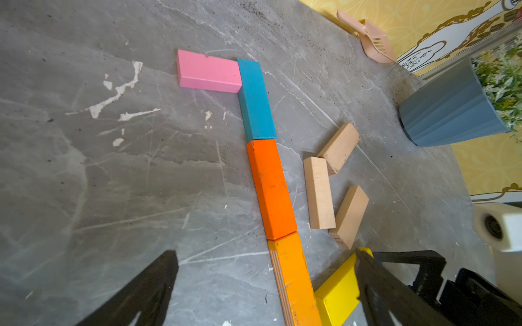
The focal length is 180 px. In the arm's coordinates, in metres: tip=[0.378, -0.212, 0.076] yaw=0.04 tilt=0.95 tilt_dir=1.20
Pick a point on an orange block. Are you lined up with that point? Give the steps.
Orange block: at (280, 223)
Where the gripper would land if it went straight down: (222, 250)
Offset right in the picture ≈ 0.049 m
Offset up in the picture ≈ 0.021 m
Picture right, in the arm's axes = (cos(yaw), sin(yaw)) = (cos(0.04), sin(0.04)) = (0.999, 0.040)
Picture up, in the arm's axes = (-sin(yaw), cos(yaw)) = (-0.040, 0.999)
Move = offset right × picture right + offset up × picture up = 0.049 × (0.999, 0.040) + 0.021 × (-0.040, 0.999) = (0.048, 0.023) m
New position = tip + move = (0.378, -0.212) + (0.048, 0.023) = (0.426, -0.189) m
Length of the move = √(0.048² + 0.023²) = 0.053 m
Lined up (within 0.02 m)? 0.053 ≥ 0.02, so no
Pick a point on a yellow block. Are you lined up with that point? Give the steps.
Yellow block: at (338, 292)
Where the gripper would land if it went straight down: (222, 250)
Offset right in the picture ≈ 0.114 m
Offset up in the picture ≈ -0.038 m
Picture right, in the arm's axes = (cos(yaw), sin(yaw)) = (cos(0.04), sin(0.04)) = (0.999, 0.040)
Picture up, in the arm's axes = (-sin(yaw), cos(yaw)) = (-0.040, 0.999)
Move = offset right × picture right + offset up × picture up = 0.114 × (0.999, 0.040) + (-0.038) × (-0.040, 0.999) = (0.115, -0.033) m
New position = tip + move = (0.378, -0.212) + (0.115, -0.033) = (0.493, -0.245) m
Length of the move = √(0.115² + (-0.033)²) = 0.120 m
Lined up (within 0.02 m)? 0.120 ≥ 0.02, so no
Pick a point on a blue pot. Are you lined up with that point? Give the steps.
Blue pot: at (448, 113)
Where the gripper would land if it went straight down: (222, 250)
Offset right in the picture ≈ 0.362 m
Offset up in the picture ≈ 0.194 m
Picture right, in the arm's axes = (cos(yaw), sin(yaw)) = (cos(0.04), sin(0.04)) = (0.999, 0.040)
Picture up, in the arm's axes = (-sin(yaw), cos(yaw)) = (-0.040, 0.999)
Move = offset right × picture right + offset up × picture up = 0.362 × (0.999, 0.040) + 0.194 × (-0.040, 0.999) = (0.354, 0.208) m
New position = tip + move = (0.378, -0.212) + (0.354, 0.208) = (0.732, -0.004) m
Length of the move = √(0.354² + 0.208²) = 0.411 m
Lined up (within 0.02 m)? 0.411 ≥ 0.02, so no
